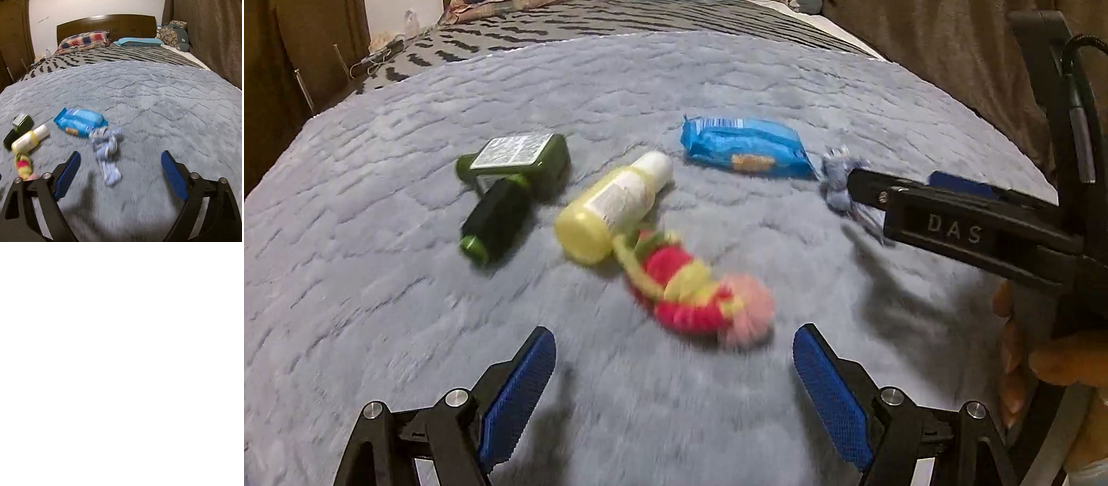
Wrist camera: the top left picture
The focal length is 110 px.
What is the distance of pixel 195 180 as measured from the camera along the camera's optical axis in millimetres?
61

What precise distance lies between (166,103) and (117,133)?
5.51 inches

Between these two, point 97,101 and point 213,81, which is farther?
point 213,81

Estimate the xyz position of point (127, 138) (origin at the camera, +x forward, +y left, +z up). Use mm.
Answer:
(170, -9, -26)

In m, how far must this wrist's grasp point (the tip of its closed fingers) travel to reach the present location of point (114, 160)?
0.022

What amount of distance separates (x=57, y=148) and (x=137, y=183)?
0.133 meters

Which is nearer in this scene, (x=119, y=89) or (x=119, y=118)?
(x=119, y=118)

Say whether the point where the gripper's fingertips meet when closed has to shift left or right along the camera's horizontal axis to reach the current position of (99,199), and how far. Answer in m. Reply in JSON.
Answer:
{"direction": "left", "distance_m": 0.024}

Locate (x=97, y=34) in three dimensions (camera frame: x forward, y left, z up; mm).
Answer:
(1026, 264, 998)

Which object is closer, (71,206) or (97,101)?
(71,206)

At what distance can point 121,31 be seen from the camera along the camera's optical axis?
1.260m

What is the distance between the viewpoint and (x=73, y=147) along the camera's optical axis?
0.164 meters

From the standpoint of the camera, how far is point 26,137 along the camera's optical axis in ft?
0.483

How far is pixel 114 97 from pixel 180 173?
0.214 metres

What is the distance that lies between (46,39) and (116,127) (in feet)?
6.712

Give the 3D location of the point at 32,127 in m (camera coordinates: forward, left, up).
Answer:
(0.202, 0.199, -0.013)

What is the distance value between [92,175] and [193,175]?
113mm

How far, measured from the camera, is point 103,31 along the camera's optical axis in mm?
1178

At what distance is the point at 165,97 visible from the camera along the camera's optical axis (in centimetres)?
25.5

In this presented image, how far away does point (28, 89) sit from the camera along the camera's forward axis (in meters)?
0.365

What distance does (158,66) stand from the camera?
446 millimetres

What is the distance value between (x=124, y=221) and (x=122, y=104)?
0.675 ft

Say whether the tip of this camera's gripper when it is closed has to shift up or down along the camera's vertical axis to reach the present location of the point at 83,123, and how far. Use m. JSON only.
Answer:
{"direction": "up", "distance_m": 0.034}

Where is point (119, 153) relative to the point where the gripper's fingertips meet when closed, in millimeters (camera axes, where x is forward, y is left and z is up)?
(23, 2, -5)

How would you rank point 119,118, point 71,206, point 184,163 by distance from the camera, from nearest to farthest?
point 71,206
point 184,163
point 119,118

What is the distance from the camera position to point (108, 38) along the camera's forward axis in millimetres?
1295

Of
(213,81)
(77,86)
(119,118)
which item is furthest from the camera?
(213,81)
